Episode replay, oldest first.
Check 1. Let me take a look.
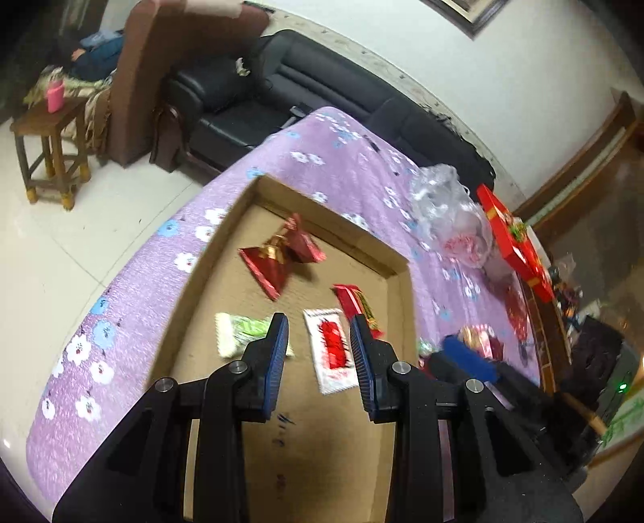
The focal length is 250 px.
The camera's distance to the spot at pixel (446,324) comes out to 33.6 cm.
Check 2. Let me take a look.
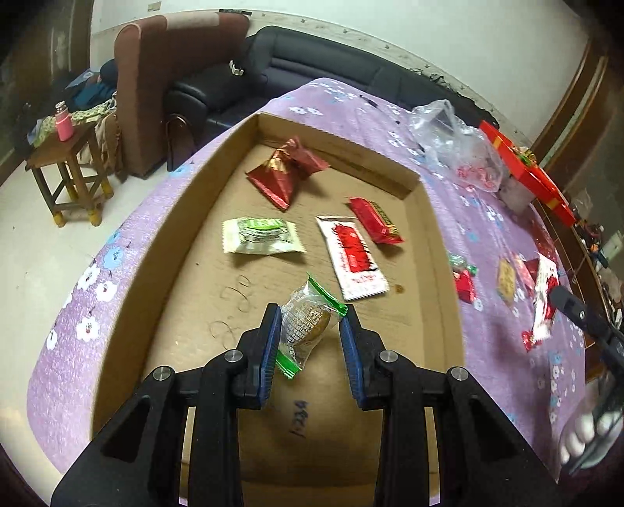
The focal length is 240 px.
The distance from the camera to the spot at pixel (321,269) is 17.8 cm.
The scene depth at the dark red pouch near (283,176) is 19.3 cm.
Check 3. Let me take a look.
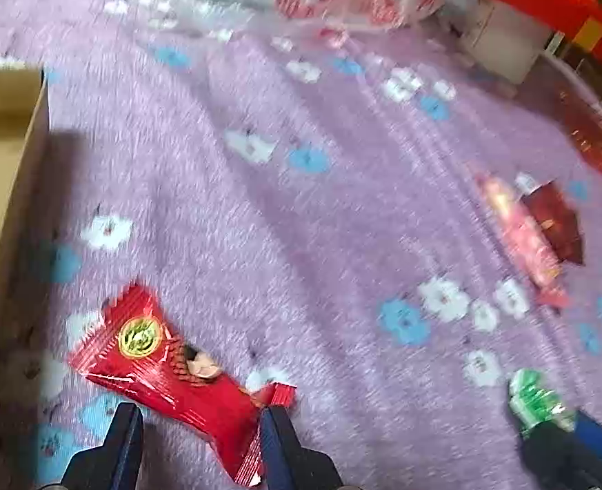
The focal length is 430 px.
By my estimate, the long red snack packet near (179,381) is 12.4 cm from the camera.
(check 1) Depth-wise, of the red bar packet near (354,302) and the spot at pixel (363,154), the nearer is the red bar packet near (354,302).
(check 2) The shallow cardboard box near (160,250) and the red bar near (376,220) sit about 17.3 cm from each other.
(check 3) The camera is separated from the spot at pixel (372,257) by 19.0 cm.
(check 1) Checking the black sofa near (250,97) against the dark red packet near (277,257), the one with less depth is the dark red packet.
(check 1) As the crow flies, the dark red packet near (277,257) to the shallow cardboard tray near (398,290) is 15.9 cm.
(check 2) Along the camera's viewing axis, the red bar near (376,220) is 20.8 cm out.
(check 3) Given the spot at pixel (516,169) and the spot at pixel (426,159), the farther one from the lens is the spot at pixel (516,169).
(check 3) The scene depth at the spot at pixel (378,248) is 19.5 cm.
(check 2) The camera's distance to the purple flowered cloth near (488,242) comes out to 30.3 cm.
